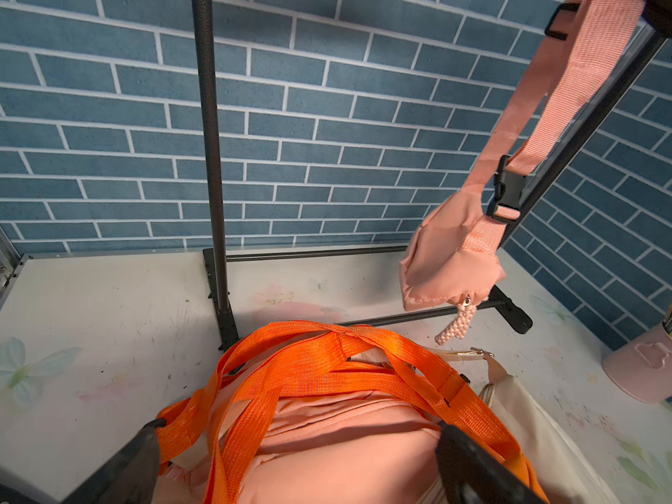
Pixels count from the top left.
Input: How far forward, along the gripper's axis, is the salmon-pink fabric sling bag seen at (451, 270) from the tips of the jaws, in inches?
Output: 11.1 in
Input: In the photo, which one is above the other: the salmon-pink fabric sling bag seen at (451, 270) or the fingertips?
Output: The salmon-pink fabric sling bag seen at (451, 270)
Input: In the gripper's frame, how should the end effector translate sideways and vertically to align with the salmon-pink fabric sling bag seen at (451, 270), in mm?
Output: Right: 209 mm; down: 87 mm
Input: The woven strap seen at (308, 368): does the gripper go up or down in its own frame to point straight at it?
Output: Down
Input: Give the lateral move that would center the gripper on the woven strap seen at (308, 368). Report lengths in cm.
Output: Right: 1.1 cm
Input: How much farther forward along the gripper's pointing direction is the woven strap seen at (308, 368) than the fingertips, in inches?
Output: 6.5 in
